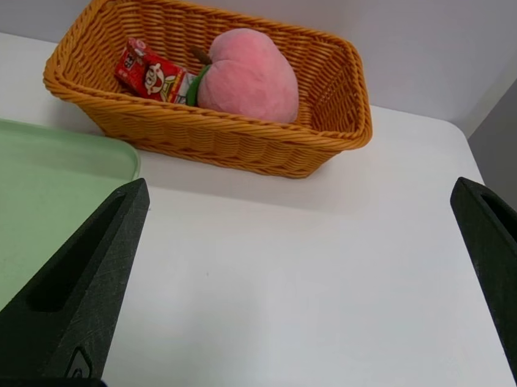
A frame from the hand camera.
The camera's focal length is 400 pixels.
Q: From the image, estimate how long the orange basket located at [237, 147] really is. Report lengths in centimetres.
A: about 29.4 centimetres
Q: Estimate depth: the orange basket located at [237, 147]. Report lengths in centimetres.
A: about 38.1 centimetres
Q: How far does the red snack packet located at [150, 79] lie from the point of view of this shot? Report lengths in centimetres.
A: about 40.6 centimetres
